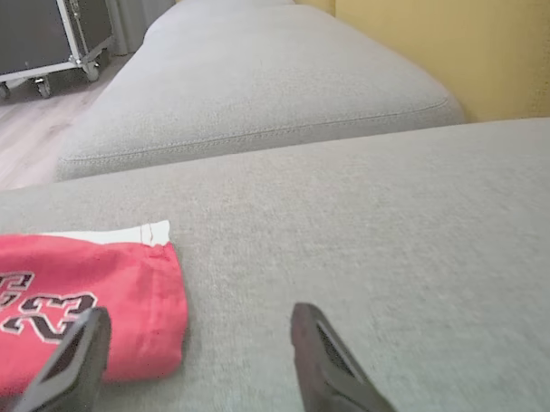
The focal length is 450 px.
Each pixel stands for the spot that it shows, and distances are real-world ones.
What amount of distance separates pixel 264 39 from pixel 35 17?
195.4 centimetres

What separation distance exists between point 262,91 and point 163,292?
0.49 metres

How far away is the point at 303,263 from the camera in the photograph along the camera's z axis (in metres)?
0.24

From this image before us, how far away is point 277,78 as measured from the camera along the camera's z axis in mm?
674

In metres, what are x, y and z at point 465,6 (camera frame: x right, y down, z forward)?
(0.243, -0.255, 0.677)

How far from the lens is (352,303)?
20.8cm

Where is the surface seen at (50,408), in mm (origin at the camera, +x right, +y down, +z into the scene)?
(-39, 35, 68)

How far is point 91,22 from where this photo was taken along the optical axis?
273.7 cm

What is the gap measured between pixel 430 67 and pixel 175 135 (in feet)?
1.41

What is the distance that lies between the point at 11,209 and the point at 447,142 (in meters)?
0.35

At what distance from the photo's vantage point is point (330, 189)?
31.2 centimetres

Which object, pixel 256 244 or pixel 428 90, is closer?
pixel 256 244

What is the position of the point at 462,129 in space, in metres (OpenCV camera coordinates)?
(0.158, -0.062, 0.431)

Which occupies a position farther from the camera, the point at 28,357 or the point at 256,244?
the point at 256,244

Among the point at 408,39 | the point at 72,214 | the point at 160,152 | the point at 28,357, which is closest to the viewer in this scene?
the point at 28,357

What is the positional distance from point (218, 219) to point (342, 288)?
0.10 metres

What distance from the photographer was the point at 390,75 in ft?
2.22

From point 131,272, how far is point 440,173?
0.22 meters

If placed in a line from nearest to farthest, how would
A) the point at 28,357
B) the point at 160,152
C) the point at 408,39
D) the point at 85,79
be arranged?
the point at 28,357, the point at 160,152, the point at 408,39, the point at 85,79

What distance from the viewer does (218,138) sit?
0.58 m

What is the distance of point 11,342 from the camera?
14.5cm

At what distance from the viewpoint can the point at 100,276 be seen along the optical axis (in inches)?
7.46

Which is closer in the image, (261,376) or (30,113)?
(261,376)
